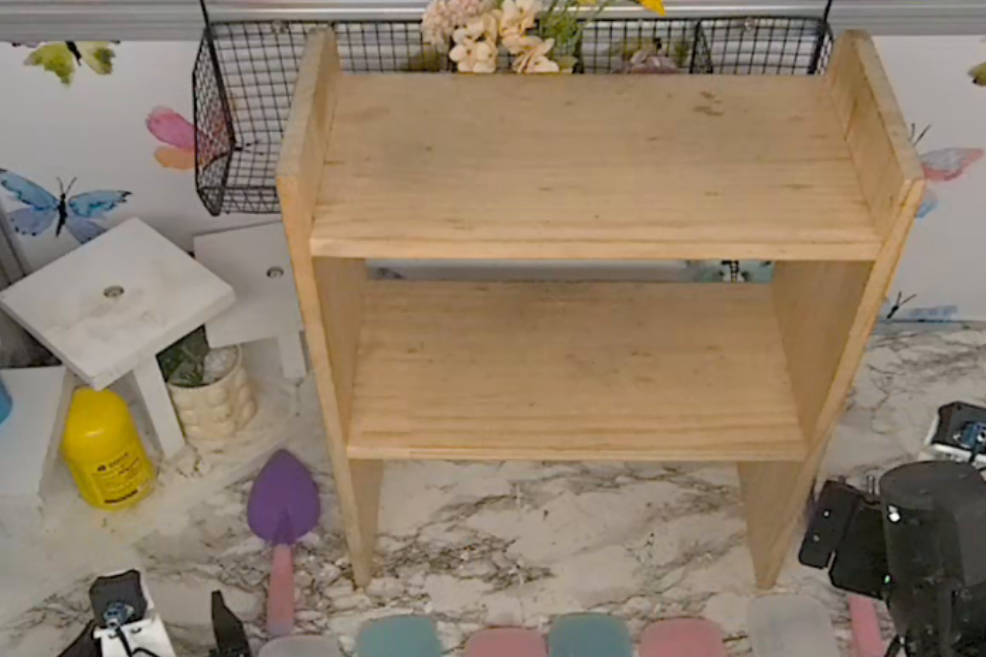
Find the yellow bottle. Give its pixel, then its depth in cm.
(105, 450), 99.4 cm
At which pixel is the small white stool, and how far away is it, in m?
(111, 307), 0.942 m
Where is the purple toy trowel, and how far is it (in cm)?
(285, 504), 108.8 cm
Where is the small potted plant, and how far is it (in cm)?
(210, 387), 106.7 cm
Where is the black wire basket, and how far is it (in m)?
(238, 82), 0.986 m
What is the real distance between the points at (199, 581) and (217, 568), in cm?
2.1
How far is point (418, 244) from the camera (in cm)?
69.3
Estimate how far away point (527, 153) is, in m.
0.759
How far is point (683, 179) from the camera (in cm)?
74.2
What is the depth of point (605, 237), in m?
0.695
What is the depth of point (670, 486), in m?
1.100
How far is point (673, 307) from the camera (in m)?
0.959
